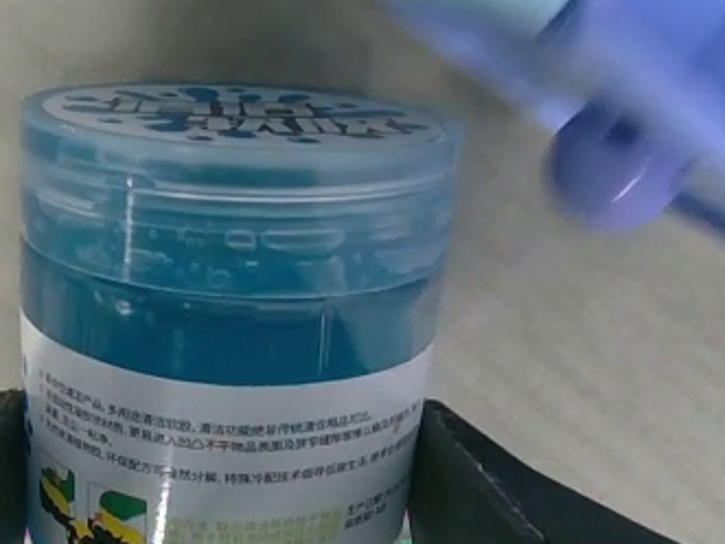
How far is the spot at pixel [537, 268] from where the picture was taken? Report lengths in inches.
About 7.2 in from the camera.

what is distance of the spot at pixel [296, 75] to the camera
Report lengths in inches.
It's roughly 6.2 in from the lens.

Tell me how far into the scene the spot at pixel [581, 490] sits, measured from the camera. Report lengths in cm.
It's 20.4 cm away.

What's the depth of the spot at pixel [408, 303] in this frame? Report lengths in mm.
116 mm from the camera.

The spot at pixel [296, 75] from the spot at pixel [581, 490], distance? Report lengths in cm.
The distance is about 11.6 cm.

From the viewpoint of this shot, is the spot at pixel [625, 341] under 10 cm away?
No

